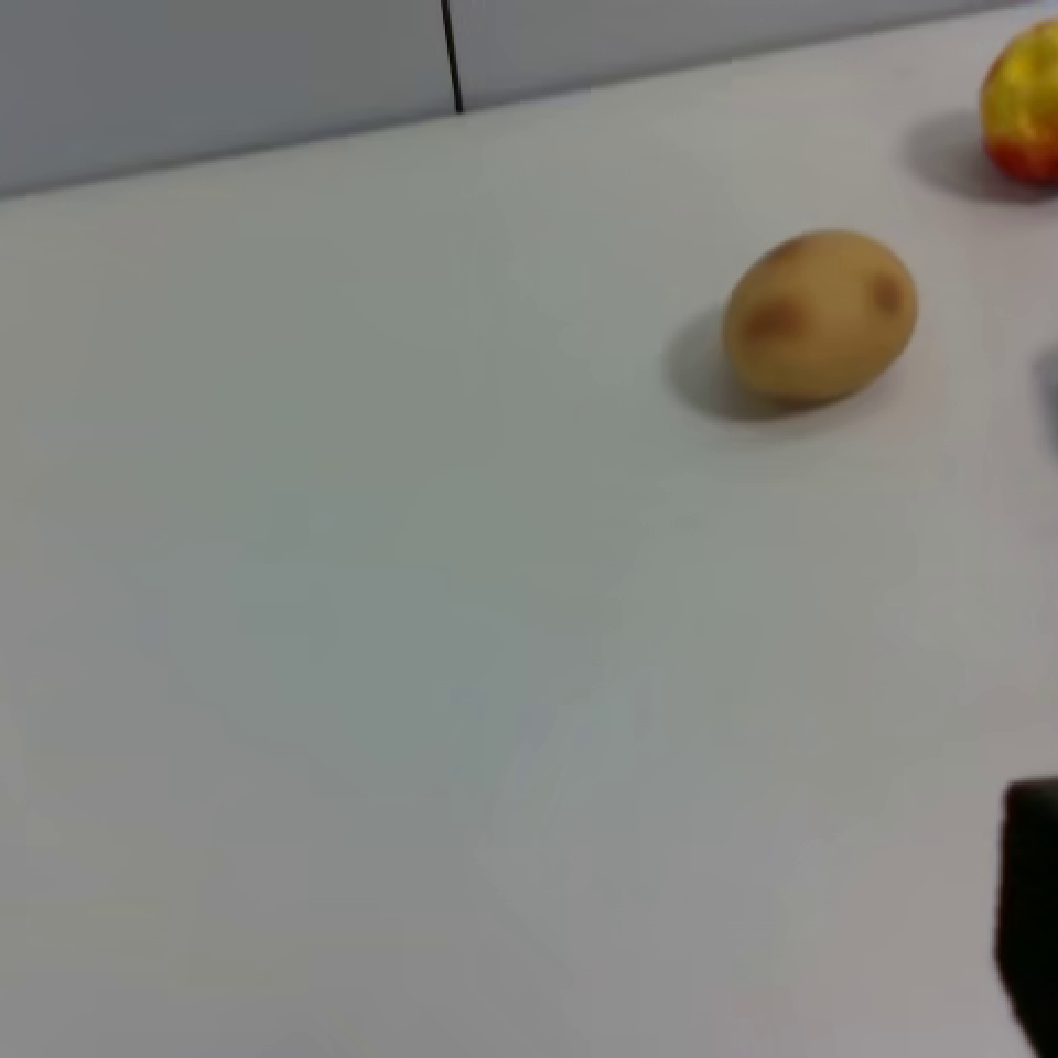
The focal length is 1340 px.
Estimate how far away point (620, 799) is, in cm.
40.4
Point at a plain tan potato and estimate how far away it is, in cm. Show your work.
Pixel: (818, 318)
Edges: (726, 317), (915, 317)
Span in pixels = 915 - 726 = 189 px
Actual span ~ 6.6 cm
Distance from the camera = focal length * actual span / span in pixels = 1340 * 6.6 / 189 = 46.8 cm
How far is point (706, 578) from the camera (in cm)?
46.1
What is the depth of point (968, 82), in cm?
66.4
